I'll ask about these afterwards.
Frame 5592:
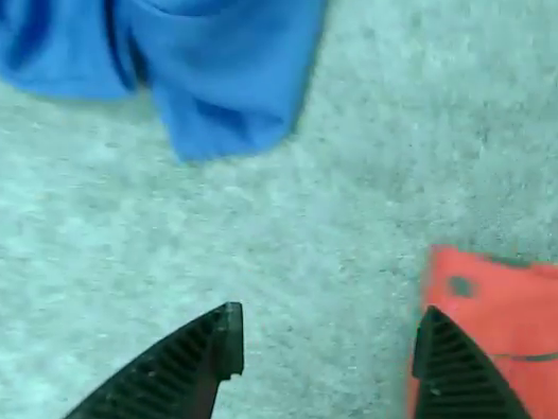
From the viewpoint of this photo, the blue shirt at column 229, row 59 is 0.16 metres away.
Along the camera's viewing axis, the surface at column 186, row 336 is 0.11 metres out.
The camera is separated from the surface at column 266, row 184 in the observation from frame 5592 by 0.20 metres.
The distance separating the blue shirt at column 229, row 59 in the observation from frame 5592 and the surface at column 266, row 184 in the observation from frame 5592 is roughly 0.06 metres.
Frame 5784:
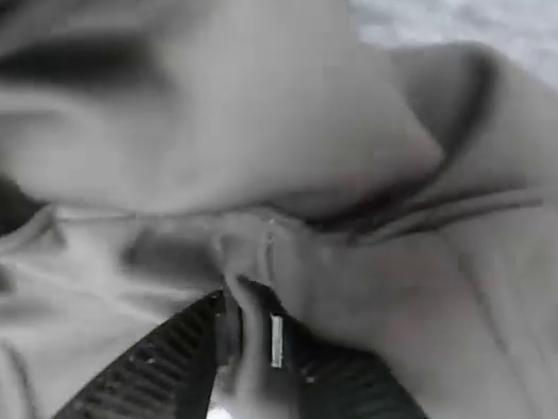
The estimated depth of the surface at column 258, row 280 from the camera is 0.12 metres.
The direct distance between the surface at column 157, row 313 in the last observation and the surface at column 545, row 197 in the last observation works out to 0.10 metres.
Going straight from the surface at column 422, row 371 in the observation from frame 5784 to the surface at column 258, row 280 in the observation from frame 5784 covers 0.04 metres.
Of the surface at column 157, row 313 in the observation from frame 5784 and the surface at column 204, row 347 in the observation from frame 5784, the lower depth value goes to the surface at column 204, row 347 in the observation from frame 5784.
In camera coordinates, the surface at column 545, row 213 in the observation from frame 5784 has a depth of 0.11 metres.
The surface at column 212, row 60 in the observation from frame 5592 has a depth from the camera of 0.16 metres.
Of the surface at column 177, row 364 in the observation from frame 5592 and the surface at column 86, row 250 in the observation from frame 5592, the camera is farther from the surface at column 86, row 250 in the observation from frame 5592.
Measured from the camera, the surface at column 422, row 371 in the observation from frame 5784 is 0.11 metres away.
